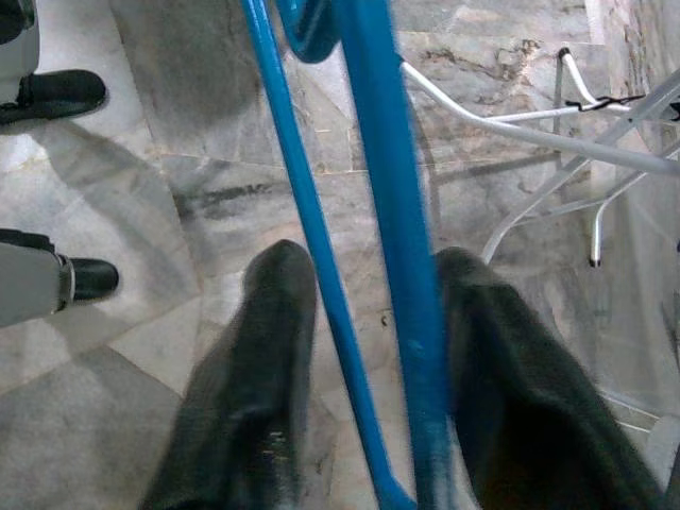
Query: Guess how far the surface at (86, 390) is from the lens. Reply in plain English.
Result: Approximately 69.3 cm.
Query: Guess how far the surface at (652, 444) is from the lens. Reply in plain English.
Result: Approximately 69.7 cm.
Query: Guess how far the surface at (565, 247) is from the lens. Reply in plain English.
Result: Approximately 111.3 cm.
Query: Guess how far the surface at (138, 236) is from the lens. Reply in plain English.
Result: Approximately 72.4 cm.
